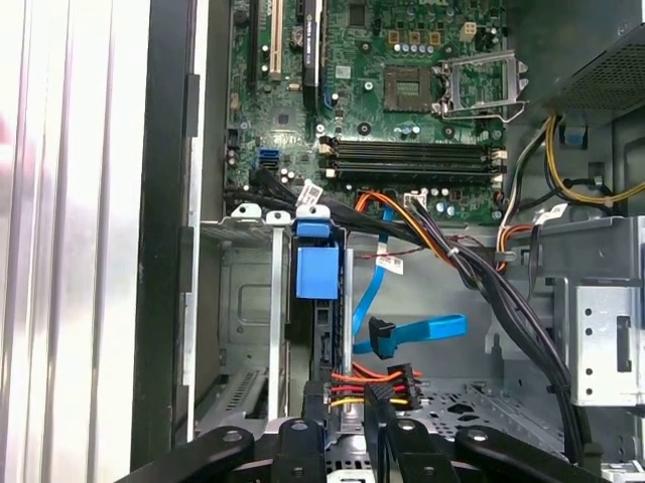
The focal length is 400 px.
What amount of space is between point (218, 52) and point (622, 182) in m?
0.368

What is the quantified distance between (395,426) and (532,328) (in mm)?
177

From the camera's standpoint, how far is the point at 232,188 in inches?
12.38

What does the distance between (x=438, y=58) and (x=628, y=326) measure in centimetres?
26.4

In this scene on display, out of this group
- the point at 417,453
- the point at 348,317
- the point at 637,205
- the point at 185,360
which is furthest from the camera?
the point at 637,205

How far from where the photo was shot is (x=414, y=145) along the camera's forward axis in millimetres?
342

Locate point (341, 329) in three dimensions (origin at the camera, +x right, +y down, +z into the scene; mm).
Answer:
(11, 45, 216)

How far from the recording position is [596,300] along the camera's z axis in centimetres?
20.2

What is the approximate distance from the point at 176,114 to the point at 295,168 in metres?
0.165

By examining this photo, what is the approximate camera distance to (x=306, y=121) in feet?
1.150

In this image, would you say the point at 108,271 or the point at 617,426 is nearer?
the point at 617,426

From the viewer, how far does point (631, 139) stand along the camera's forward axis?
1.138 ft

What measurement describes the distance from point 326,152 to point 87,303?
0.829 ft

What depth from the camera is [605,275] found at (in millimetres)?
228

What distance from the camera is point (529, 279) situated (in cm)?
27.9

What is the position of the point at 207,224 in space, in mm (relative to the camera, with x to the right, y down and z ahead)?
(-60, -11, 212)

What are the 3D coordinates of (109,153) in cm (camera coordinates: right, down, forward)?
(-19.4, -8.6, 36.6)

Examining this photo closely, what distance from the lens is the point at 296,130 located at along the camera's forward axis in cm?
35.0

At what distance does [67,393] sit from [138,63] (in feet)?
1.013

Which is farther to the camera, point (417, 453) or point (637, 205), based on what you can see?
point (637, 205)

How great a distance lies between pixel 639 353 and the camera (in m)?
0.202

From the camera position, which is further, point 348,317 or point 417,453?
point 348,317

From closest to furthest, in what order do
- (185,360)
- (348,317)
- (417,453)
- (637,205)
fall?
1. (417,453)
2. (185,360)
3. (348,317)
4. (637,205)
